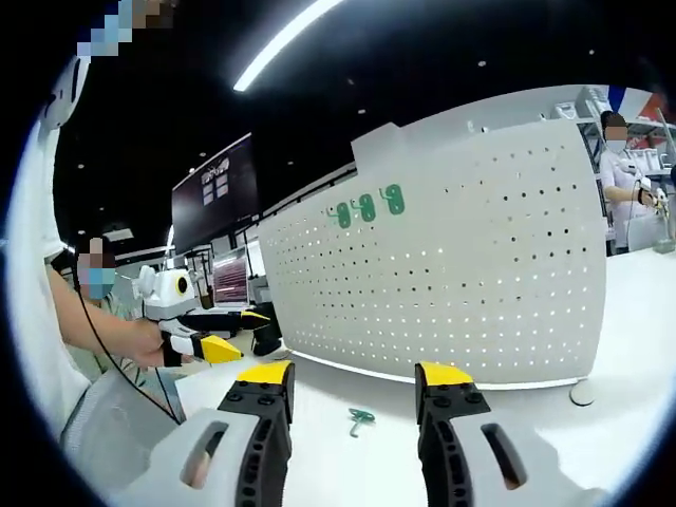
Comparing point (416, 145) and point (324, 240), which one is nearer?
point (324, 240)

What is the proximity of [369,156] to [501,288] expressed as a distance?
3.056 m

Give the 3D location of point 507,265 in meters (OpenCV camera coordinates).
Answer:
(0.198, 0.007, 0.234)

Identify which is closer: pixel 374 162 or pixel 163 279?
pixel 163 279

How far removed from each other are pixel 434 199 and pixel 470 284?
0.125 metres

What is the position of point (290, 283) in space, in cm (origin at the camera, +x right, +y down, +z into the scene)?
(-14.2, 5.6, 51.8)

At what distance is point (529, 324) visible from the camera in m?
0.219

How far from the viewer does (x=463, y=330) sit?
0.283 metres

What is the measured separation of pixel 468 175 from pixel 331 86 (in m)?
2.459

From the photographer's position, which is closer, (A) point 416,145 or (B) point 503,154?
(B) point 503,154

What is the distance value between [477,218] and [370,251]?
177mm

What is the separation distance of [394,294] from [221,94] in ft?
8.230

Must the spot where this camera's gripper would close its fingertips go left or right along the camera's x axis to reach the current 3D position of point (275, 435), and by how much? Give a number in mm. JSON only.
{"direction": "left", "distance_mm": 35}

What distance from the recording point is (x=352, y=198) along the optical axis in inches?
14.34

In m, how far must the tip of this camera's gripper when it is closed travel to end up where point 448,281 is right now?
0.205

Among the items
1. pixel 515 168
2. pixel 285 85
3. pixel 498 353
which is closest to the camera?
pixel 515 168

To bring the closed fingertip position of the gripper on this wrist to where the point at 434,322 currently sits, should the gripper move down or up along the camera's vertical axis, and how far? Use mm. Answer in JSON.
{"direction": "down", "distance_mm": 38}

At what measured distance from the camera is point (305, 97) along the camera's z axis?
79.24 inches

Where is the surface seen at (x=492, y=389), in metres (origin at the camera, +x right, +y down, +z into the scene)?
(0.222, 0.202, 0.255)

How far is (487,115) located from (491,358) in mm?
2926

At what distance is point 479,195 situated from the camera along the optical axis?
0.242 m

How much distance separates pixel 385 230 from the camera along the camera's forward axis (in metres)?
0.338

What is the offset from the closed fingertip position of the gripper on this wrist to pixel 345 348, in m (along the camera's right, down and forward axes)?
(-0.021, 0.127, 0.312)

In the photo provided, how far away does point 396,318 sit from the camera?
0.352 metres

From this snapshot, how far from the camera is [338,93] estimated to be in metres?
2.034

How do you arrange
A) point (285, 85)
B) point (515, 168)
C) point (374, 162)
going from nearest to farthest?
point (515, 168)
point (285, 85)
point (374, 162)

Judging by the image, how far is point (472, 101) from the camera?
2.021 metres
